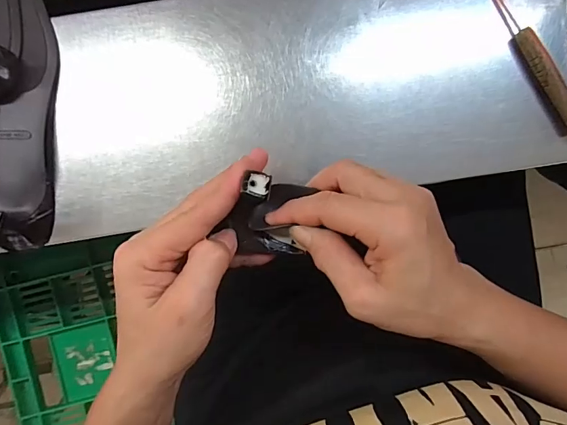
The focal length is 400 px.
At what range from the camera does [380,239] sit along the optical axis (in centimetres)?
20.8

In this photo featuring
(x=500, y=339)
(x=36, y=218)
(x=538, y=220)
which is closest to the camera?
(x=500, y=339)

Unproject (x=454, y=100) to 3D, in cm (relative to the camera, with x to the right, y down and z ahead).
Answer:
(15.1, -9.9, 33.6)

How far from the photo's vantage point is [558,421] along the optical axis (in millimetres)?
200

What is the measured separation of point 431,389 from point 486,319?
0.169 feet

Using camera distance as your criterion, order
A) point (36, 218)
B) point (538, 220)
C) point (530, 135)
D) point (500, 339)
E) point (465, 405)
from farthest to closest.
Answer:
point (538, 220) → point (36, 218) → point (530, 135) → point (500, 339) → point (465, 405)

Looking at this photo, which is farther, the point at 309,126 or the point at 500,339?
the point at 309,126

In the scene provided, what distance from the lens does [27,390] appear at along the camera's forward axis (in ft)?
2.075

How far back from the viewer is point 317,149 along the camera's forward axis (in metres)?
0.354

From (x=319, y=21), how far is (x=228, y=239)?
8.51 inches

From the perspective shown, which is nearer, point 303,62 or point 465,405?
point 465,405

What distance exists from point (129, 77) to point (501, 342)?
35.5 centimetres

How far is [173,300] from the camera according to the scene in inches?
8.77

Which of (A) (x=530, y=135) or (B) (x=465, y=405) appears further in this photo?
(A) (x=530, y=135)

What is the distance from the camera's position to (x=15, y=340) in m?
0.625

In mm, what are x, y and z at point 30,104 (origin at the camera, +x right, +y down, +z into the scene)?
(-214, -93, 363)

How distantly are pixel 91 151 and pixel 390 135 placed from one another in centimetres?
26.4

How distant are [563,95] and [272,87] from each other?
24.8 cm

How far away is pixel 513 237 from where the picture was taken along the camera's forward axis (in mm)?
472

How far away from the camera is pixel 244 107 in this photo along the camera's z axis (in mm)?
354

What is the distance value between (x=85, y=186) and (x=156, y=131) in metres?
0.079

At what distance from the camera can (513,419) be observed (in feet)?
0.636

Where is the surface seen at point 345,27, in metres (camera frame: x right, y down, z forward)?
(0.056, -0.164, 0.343)
